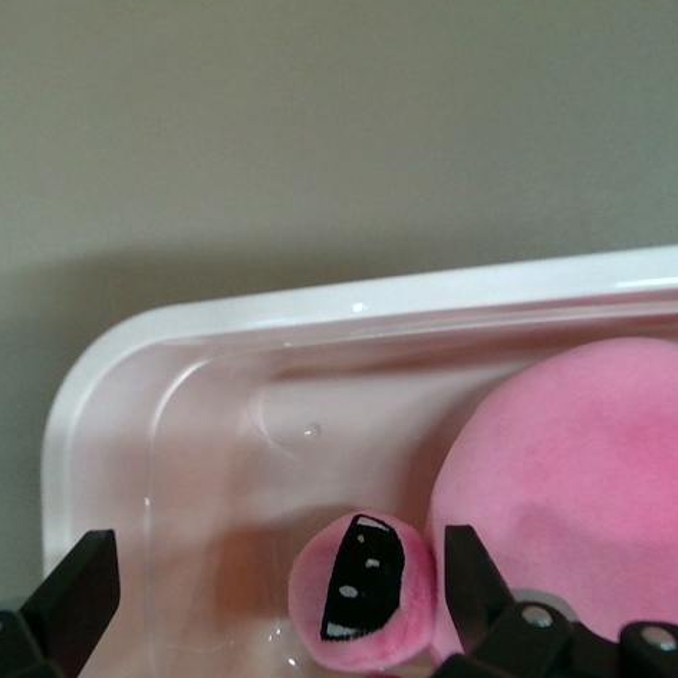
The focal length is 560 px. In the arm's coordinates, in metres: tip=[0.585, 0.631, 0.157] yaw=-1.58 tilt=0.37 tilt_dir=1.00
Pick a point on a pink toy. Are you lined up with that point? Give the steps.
Pink toy: pixel (611, 477)
Where the gripper would land: (382, 462)
Offset right in the image ≈ 0.099 m
Offset up in the image ≈ 0.011 m, ignoring height (the point only appears below the landing spot because of the viewpoint)
Image right, in the arm's axes = (cos(yaw), sin(yaw)) = (cos(-1.58), sin(-1.58)) = (-0.009, -1.000)
Image up, in the arm's axes = (-sin(yaw), cos(yaw)) = (1.000, -0.009)
Move = offset right × image right + offset up × image up = 0.099 × (-0.009, -1.000) + 0.011 × (1.000, -0.009) = (0.010, -0.099) m
New position = tip + move = (0.585, 0.631) + (0.010, -0.099) = (0.595, 0.532) m
Distance to move = √(0.010² + (-0.099)²) = 0.100 m
Lined up (within 0.02 m)? 0.100 ≥ 0.02, so no
